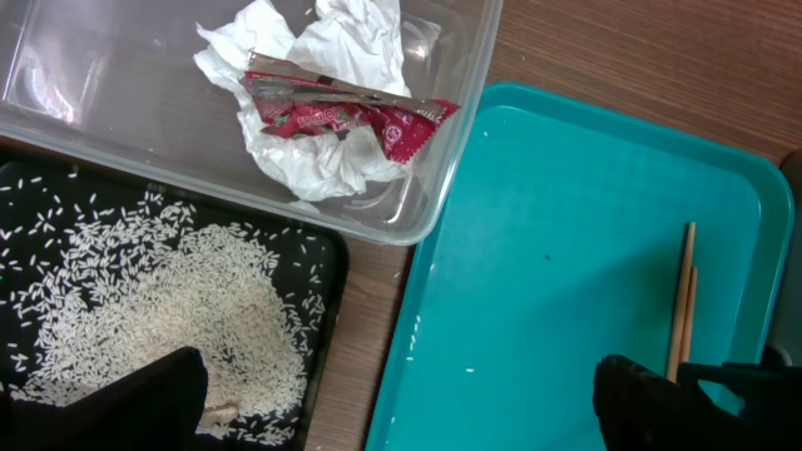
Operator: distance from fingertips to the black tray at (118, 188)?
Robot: The distance separating the black tray at (118, 188) from the fingertips is 11.5 in.
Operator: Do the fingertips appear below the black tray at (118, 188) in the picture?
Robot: Yes.
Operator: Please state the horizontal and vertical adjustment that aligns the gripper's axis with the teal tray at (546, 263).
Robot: In the gripper's own frame, pointing the fingers straight at the teal tray at (546, 263) calls for a shift of 4.6 in right and 3.9 in down.
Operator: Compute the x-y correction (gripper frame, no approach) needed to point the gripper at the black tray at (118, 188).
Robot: The sideways and vertical offset from the gripper's axis to the black tray at (118, 188) is 8.1 in left and 1.3 in down.
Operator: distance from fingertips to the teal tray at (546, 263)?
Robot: The distance separating the teal tray at (546, 263) from the fingertips is 10.4 in.
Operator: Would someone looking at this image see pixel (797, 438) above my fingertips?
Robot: No.
